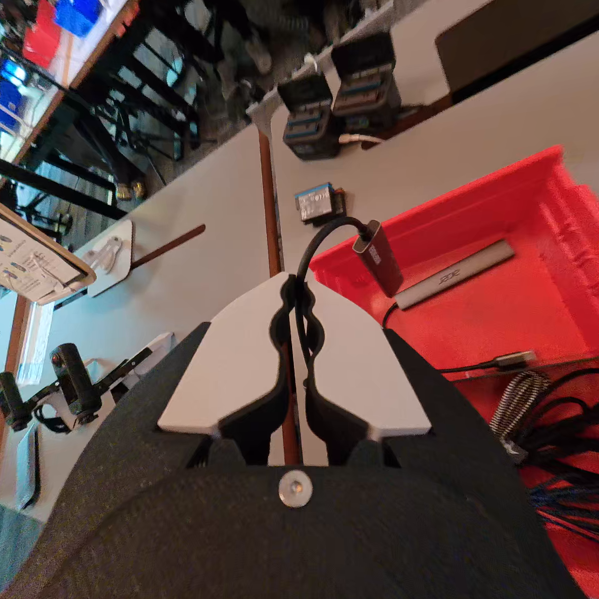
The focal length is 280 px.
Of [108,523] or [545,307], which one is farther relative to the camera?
[545,307]

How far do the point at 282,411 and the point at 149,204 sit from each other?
0.780 m

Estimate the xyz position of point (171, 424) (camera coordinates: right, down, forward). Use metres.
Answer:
(-0.030, 0.029, 0.065)

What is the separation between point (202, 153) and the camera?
197.3 cm

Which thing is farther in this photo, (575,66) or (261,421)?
(575,66)

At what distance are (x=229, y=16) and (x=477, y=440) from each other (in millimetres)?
2242

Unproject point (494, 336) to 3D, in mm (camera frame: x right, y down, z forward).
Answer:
(194, 36, 277)

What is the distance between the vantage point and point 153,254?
0.652 m

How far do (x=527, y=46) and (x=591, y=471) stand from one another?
42.8 centimetres

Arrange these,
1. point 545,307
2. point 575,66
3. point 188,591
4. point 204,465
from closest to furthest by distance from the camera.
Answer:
point 188,591 → point 204,465 → point 545,307 → point 575,66

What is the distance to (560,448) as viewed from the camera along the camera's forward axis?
216 millimetres

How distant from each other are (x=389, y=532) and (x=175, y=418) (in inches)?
1.94

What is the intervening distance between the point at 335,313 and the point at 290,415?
0.334 meters

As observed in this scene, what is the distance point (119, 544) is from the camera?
4.4 cm

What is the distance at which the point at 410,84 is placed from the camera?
1.229 feet

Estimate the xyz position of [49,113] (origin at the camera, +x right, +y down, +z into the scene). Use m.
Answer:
(-1.360, -1.016, 1.518)

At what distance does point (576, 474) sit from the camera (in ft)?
0.696

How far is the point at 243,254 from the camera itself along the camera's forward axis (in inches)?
19.24

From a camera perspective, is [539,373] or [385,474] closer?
[385,474]

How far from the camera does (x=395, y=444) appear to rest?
61mm

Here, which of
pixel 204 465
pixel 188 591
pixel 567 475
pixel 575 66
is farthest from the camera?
pixel 575 66

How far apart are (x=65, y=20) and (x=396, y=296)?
205.4cm

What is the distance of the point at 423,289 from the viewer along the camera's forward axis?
12.25 inches
